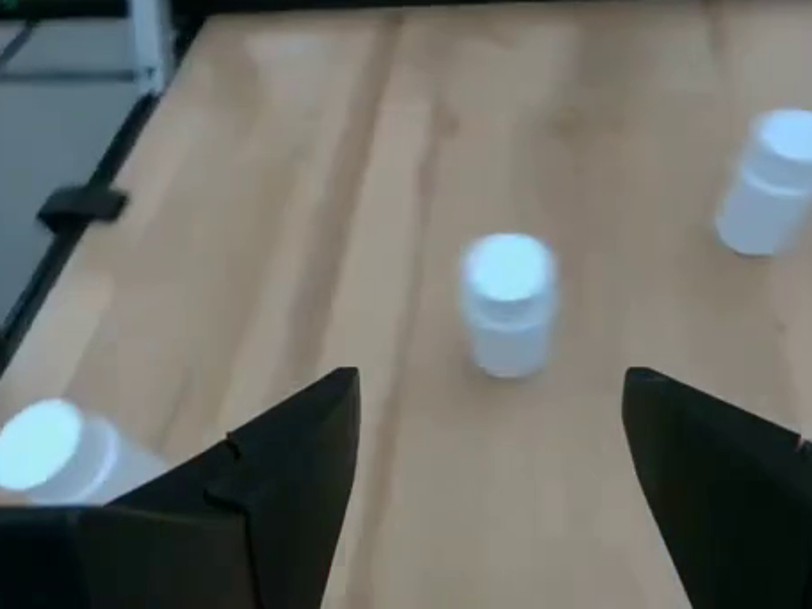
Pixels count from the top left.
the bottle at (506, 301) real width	1.7 inches.
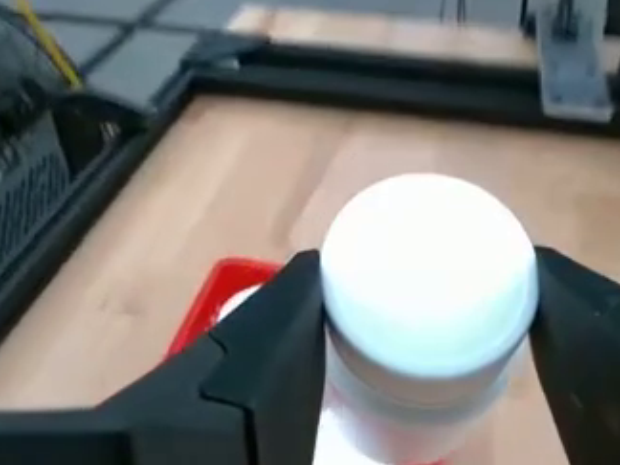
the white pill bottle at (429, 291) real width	1.2 inches.
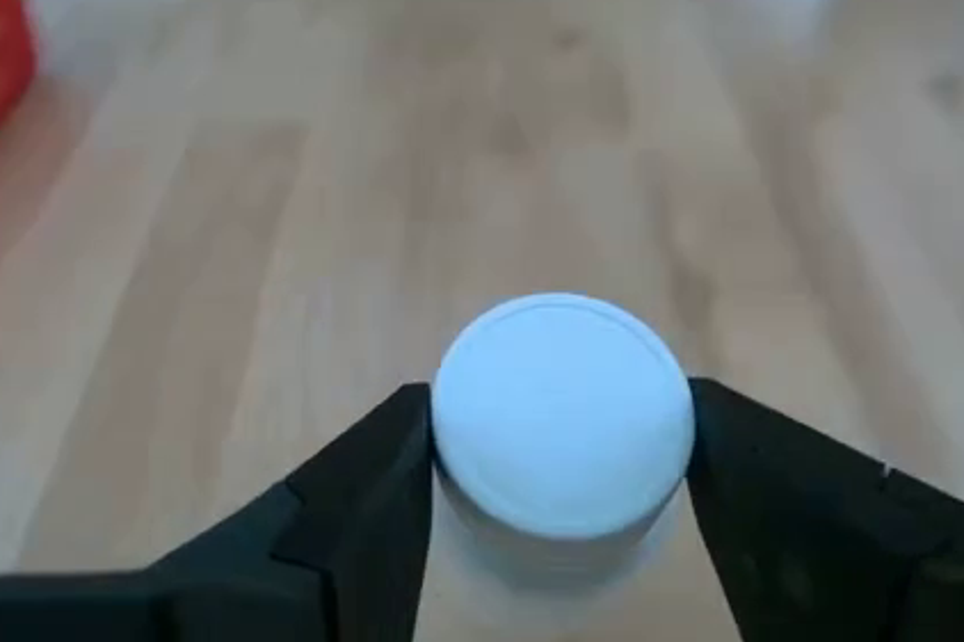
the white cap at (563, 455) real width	1.3 inches.
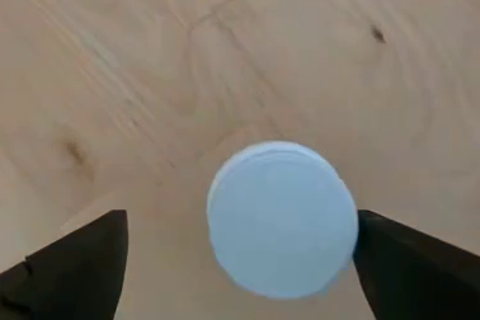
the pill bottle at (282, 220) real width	1.4 inches.
